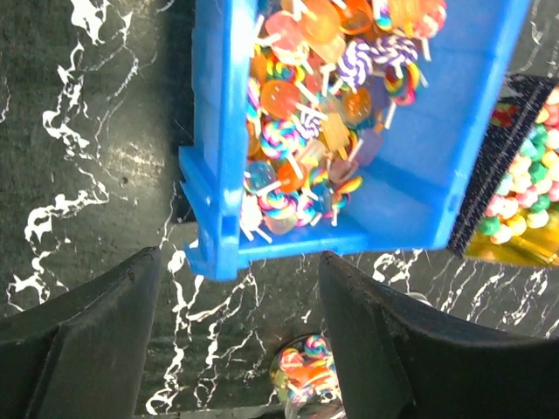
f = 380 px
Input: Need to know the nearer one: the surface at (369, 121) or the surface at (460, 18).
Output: Looks like the surface at (460, 18).
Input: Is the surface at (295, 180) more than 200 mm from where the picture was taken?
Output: Yes.
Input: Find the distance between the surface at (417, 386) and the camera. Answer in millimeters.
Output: I'd estimate 68 mm.
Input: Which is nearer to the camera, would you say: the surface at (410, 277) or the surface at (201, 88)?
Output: That would be the surface at (201, 88).
